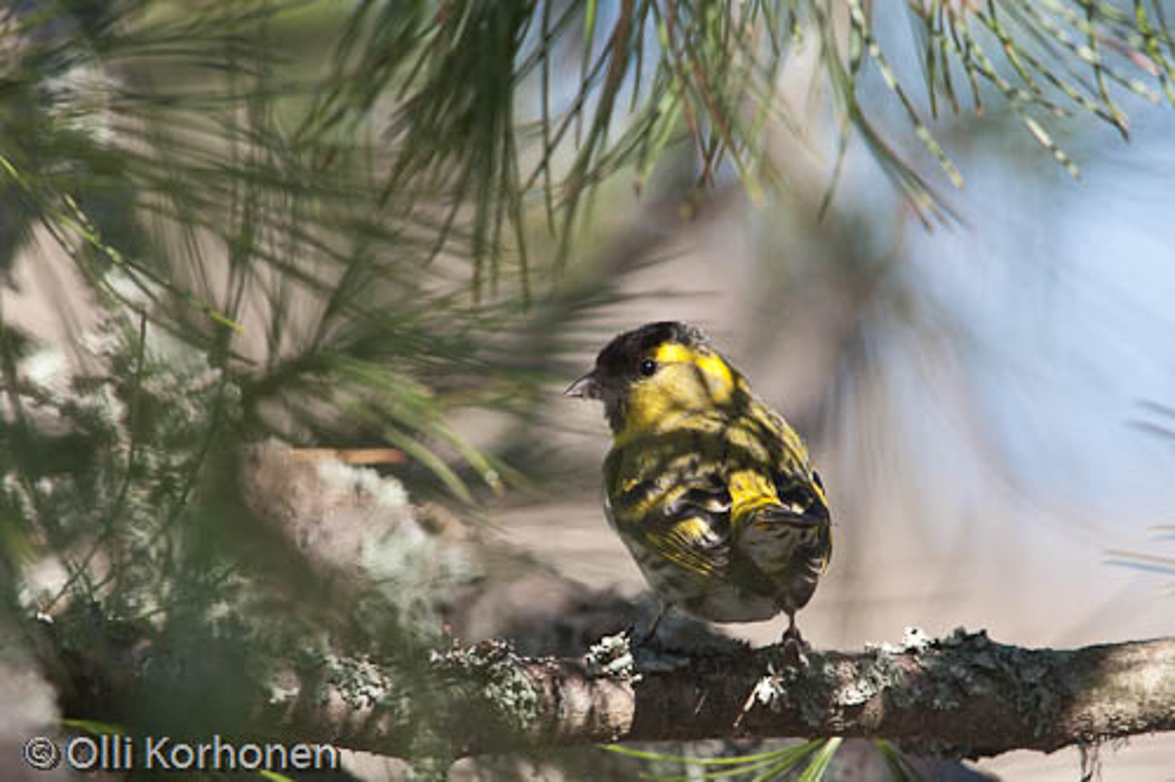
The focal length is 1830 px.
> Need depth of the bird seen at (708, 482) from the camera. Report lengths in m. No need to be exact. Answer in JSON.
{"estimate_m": 0.38}
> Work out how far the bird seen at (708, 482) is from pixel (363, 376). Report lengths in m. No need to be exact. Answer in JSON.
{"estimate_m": 0.11}
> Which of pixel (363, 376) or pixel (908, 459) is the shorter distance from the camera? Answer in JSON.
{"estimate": "pixel (363, 376)"}
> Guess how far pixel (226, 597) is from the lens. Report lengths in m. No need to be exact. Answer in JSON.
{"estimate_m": 0.24}
